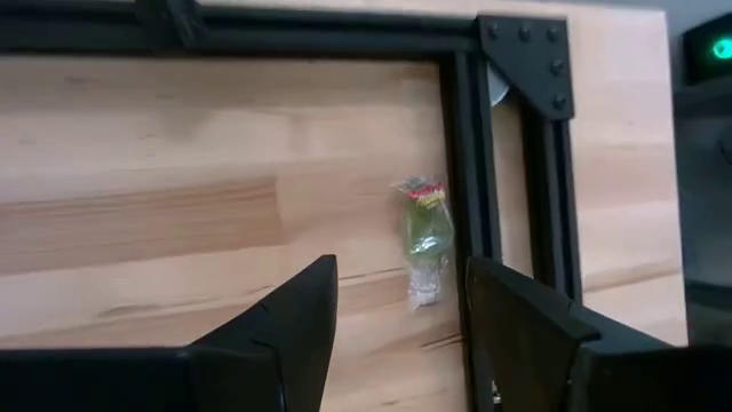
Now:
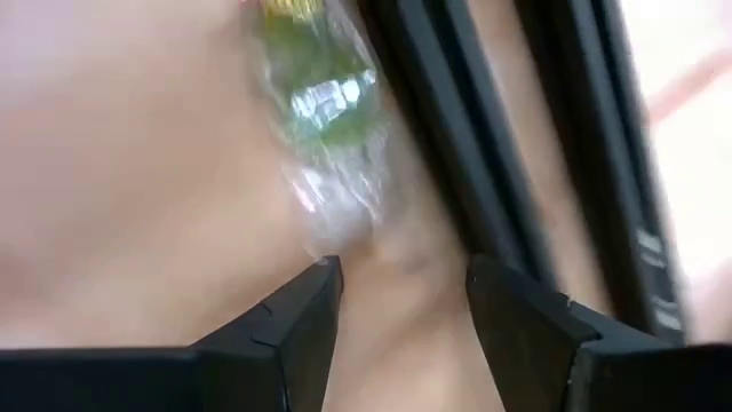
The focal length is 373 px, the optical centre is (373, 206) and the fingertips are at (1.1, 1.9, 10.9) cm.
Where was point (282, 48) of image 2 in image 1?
[415, 217]
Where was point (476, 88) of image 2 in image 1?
[491, 241]
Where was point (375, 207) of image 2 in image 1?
[437, 289]
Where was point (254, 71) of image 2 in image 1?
[399, 223]
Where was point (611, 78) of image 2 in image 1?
[563, 251]
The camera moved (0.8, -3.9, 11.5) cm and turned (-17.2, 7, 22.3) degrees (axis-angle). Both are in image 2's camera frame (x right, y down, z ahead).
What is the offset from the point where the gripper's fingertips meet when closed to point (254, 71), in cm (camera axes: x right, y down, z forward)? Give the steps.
In image 1: (399, 223)
Lens distortion: small
With the camera's turn undone = (399, 223) rotated by (17.2, -7, -22.3) degrees = (337, 109)
Parallax in x = 337 - 254 = 83 px
Pixels from centre = 337 - 373 = -36 px
Depth = (focal length * move right - pixels from centre * move ahead) / parallax = (373 * 0.8 - (-36) * 11.5) / 83 = (298.4 - (-414)) / 83 = 712.4 / 83 = 8.6 cm
Right of the camera = (x - centre x) * depth / focal length = (254 - 373) * 8.6 / 373 = -2.7 cm
Down from the camera = (y - centre y) * depth / focal length = (71 - 206) * 8.6 / 373 = -3.1 cm
From the fingertips = (right, down, depth) - fingertips = (-2.7, -3.1, 8.6) - (1.1, 1.9, 10.9) = (-3.8, -5.0, -2.3) cm
Between the fingers? no
